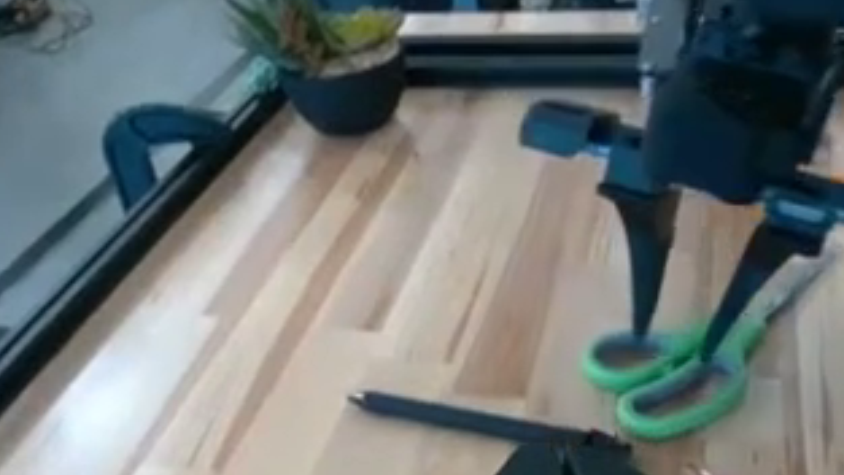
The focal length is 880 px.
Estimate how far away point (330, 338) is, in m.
0.491
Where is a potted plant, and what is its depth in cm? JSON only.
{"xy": [333, 52], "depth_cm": 66.0}
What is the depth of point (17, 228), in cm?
242.4
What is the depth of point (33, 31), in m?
3.737
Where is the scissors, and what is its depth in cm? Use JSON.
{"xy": [680, 392], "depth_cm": 43.1}
